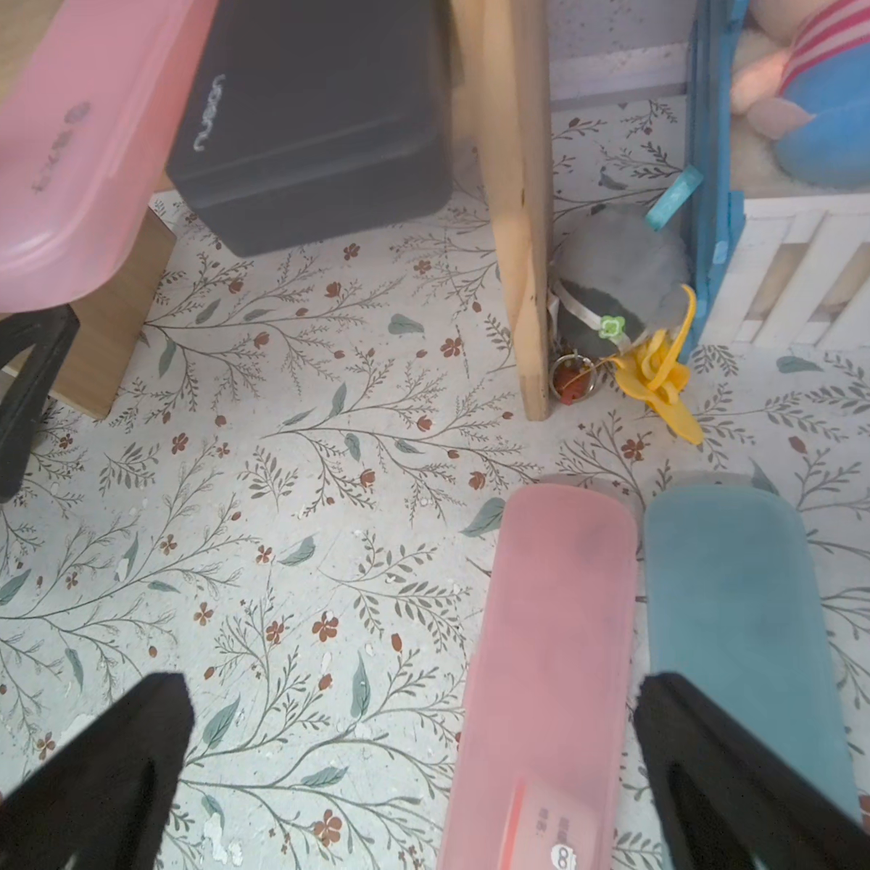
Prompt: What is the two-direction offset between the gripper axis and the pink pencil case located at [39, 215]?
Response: To center the pink pencil case located at [39, 215] on the tool axis, the gripper moves 111mm to the left and 76mm up.

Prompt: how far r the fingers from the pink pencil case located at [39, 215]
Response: The pink pencil case located at [39, 215] lies roughly 162mm from the fingertips.

